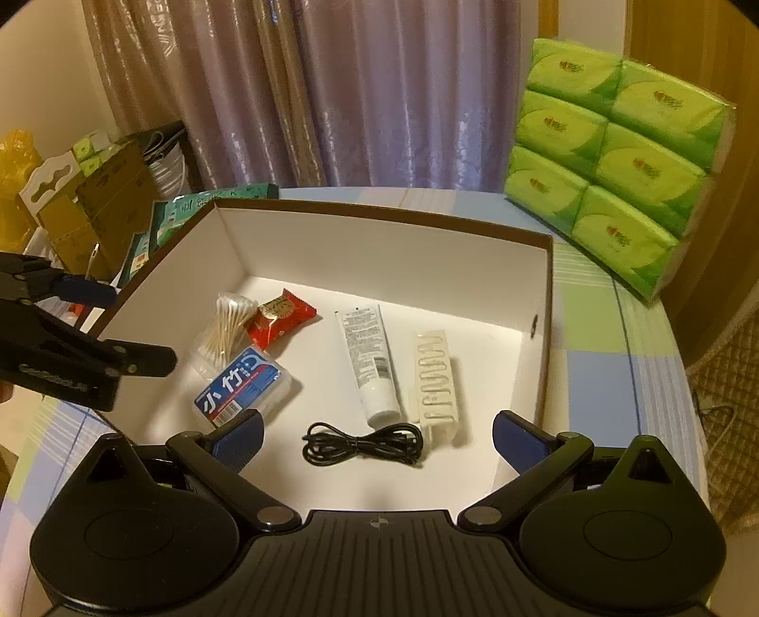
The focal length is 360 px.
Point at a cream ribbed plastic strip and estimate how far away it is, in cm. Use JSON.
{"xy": [435, 380], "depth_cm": 26.2}
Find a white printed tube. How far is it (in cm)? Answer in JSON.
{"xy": [368, 363], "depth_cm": 30.1}
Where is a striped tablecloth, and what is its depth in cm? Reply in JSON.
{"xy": [603, 361], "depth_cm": 30.1}
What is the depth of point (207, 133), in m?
1.26
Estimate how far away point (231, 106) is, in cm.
114.7
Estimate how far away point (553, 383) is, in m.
0.30
